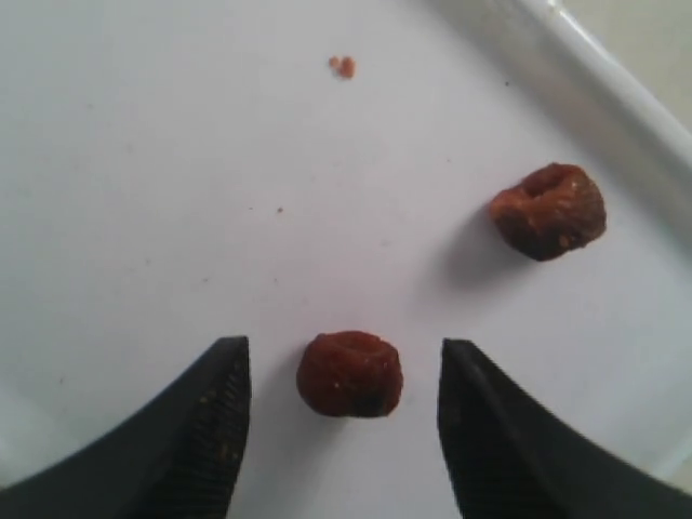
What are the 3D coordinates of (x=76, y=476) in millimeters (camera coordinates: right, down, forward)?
(-33, 30, 66)

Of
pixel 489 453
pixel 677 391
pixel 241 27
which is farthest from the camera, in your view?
pixel 677 391

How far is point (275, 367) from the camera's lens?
6.13 inches

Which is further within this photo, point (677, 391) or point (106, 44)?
point (677, 391)

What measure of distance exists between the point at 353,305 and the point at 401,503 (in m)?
0.065

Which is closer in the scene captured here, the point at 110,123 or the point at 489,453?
the point at 489,453

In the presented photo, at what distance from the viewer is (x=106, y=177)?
0.478 ft

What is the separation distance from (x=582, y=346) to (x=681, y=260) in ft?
0.121

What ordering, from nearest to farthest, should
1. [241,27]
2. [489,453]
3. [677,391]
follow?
[489,453] → [241,27] → [677,391]

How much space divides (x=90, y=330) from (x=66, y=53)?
76mm

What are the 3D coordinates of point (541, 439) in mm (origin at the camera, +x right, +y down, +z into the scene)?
(28, 30, 78)

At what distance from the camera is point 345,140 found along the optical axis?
14.5 cm

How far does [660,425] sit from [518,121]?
0.334 ft

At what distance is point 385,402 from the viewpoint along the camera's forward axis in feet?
0.447

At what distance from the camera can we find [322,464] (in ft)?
0.531

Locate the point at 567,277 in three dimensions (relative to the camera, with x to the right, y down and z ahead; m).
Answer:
(0.064, 0.012, 0.153)

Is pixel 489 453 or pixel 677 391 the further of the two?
pixel 677 391

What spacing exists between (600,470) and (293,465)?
0.112 metres

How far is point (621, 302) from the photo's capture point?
155 millimetres

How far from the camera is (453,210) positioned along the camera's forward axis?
14.8 centimetres

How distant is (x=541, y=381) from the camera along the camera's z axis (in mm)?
158

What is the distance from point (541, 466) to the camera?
71 mm

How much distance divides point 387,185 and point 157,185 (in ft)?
0.207
